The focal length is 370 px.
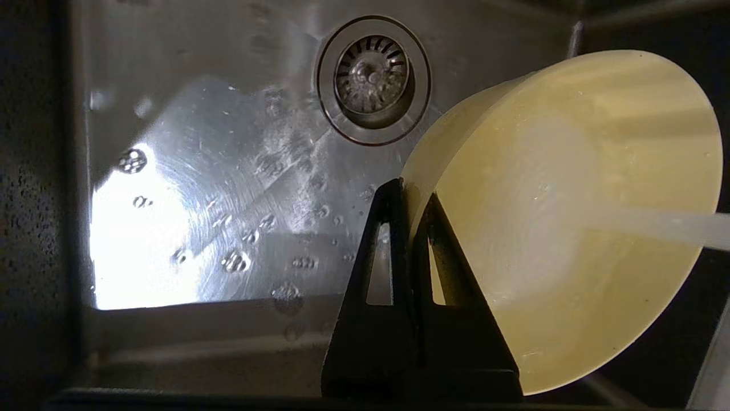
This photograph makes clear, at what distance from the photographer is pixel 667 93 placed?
4.98 inches

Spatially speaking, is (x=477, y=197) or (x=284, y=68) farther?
(x=284, y=68)

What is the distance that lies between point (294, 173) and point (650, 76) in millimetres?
269

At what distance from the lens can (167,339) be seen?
32.2 cm

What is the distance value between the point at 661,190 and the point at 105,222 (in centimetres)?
35.1

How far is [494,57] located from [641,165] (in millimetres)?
270

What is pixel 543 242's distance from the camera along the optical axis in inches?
6.79

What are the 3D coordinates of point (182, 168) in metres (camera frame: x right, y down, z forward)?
(-0.150, -0.036, 0.300)

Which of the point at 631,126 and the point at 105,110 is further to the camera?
the point at 105,110

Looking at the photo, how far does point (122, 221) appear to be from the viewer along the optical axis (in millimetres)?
290

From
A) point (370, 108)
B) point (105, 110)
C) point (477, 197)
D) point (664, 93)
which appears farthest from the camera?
point (370, 108)

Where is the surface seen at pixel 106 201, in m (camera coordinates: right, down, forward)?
(-0.200, -0.008, 0.282)

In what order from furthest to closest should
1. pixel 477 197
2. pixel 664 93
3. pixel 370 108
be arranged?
pixel 370 108 > pixel 477 197 > pixel 664 93

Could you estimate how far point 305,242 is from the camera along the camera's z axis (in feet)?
1.176

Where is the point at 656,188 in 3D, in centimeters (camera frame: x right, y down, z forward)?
(12.1, -1.0, 15.2)

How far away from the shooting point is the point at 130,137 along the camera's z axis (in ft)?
0.918

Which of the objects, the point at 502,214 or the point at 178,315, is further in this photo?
the point at 178,315

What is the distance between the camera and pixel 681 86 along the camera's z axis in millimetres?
121

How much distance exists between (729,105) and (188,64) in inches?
17.14

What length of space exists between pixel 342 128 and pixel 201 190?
136mm

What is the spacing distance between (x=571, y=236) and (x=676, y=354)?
264 millimetres

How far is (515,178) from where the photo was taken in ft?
0.541

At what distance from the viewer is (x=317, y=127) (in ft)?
1.101
